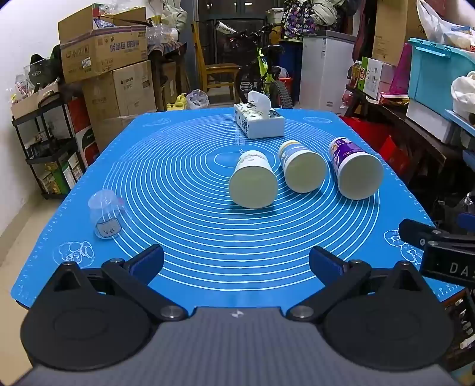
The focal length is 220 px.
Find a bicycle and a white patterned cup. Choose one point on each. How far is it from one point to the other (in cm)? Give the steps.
Bicycle: pixel (264, 80), depth ≈ 115.3 cm
White patterned cup: pixel (253, 183), depth ≈ 29.0 cm
Offset in the image plane ≈ 65.2 cm
Depth offset = 115.3 − 29.0 = 86.3 cm
Total distance = √(offset in the image plane² + depth offset²) = √(65.2² + 86.3²) = 108.2 cm
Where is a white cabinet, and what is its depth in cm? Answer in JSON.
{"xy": [324, 74], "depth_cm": 130.3}
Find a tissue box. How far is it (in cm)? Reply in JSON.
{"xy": [259, 120], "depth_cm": 46.5}
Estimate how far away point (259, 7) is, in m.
2.250
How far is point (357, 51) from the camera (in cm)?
101.7
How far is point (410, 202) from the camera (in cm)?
31.4
